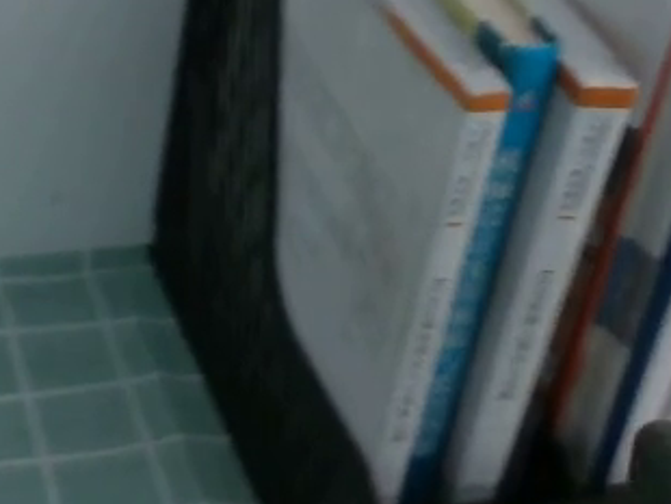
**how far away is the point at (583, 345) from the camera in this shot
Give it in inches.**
approx. 19.3 inches

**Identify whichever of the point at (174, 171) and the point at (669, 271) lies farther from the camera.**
the point at (174, 171)

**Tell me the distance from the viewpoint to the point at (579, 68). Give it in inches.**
approx. 15.3 inches

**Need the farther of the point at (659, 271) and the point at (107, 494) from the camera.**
the point at (107, 494)

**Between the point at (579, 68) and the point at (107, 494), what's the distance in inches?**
approx. 11.5 inches

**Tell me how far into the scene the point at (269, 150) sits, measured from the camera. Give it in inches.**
approx. 20.6 inches

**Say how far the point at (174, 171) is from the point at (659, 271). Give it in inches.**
approx. 10.7 inches

